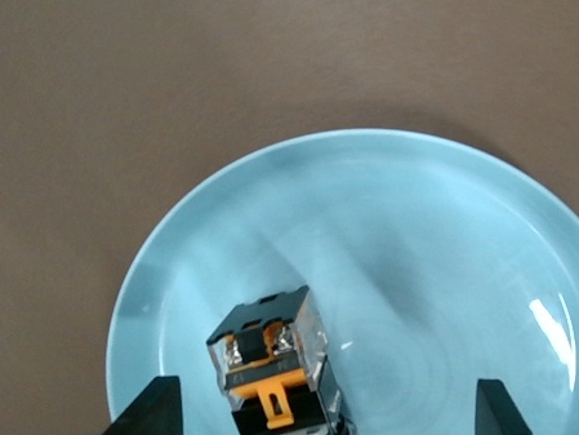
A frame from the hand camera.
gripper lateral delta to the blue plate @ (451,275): right 1.7 inches
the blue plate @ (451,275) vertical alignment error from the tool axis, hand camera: up 1.6 inches
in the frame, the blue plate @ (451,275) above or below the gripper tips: above
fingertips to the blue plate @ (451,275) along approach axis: 0.7 inches
